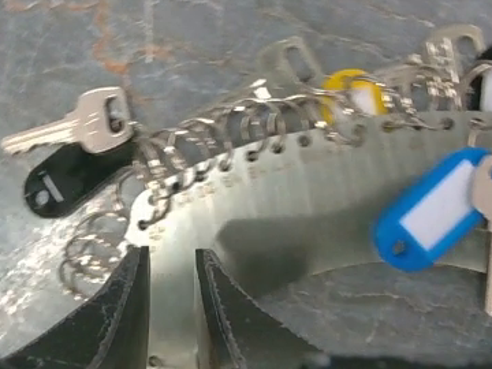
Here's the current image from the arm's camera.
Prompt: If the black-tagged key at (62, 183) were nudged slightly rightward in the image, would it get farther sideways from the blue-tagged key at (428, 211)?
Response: No.

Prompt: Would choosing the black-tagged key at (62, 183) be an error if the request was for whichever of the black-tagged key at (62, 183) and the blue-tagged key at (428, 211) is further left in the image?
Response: No.

